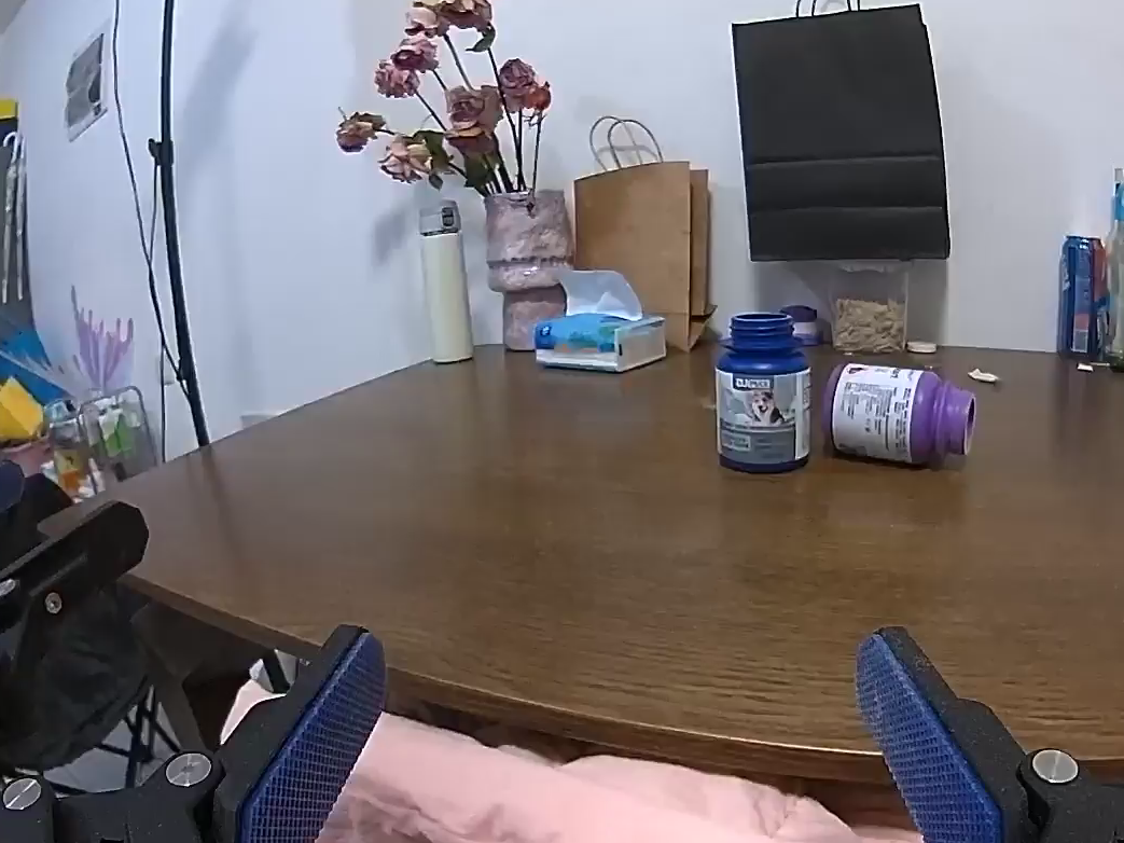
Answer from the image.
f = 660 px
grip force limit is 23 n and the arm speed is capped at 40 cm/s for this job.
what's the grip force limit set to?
23 n
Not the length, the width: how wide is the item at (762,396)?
About 6.2 cm, judging by the image.
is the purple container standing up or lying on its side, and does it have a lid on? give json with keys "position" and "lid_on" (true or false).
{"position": "lying on its side", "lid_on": false}
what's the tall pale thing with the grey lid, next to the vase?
it's a flask, or a reusable drinks bottle.
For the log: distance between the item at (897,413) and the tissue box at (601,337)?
Around 42.6 cm.
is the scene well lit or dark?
fairly well lit
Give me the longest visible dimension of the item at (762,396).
Probably 10.3 cm.
